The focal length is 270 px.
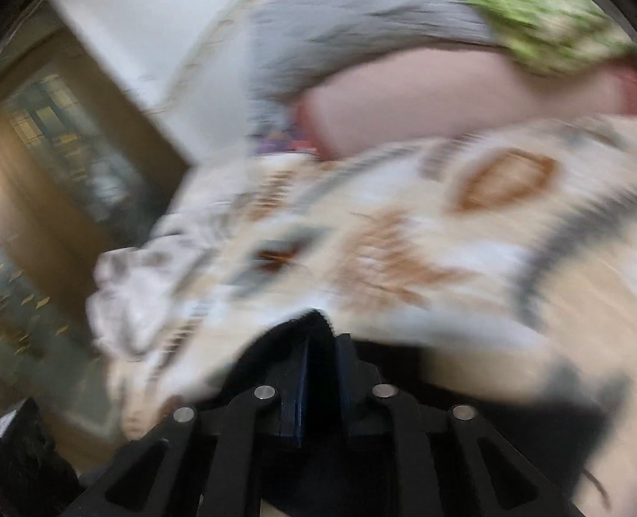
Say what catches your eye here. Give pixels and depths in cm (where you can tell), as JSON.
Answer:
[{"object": "black cloth", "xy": [309, 328]}, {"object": "wooden glass-door cabinet", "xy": [55, 157]}, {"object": "beige garment", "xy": [140, 286], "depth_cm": 42.8}]

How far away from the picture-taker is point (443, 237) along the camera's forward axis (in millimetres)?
249

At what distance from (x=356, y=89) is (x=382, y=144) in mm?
129

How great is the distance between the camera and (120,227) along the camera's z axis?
989 millimetres

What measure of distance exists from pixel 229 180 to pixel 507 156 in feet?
2.308

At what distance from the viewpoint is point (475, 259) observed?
21.1 cm

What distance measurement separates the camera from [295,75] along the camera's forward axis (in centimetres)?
48.0

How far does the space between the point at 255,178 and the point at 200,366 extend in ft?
1.690

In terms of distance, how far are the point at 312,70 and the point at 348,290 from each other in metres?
0.471

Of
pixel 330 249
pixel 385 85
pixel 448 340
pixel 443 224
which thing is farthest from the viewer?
pixel 385 85

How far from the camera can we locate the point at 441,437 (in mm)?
59

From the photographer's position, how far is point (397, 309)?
0.739 ft

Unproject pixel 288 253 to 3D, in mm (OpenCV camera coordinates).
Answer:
(-44, -7, 387)

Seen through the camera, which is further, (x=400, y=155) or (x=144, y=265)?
(x=144, y=265)

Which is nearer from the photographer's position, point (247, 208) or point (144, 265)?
point (144, 265)

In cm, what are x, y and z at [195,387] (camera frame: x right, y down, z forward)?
(-16.4, 16.9, 29.5)

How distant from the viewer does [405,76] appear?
1.248 feet

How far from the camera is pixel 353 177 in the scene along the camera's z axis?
437mm
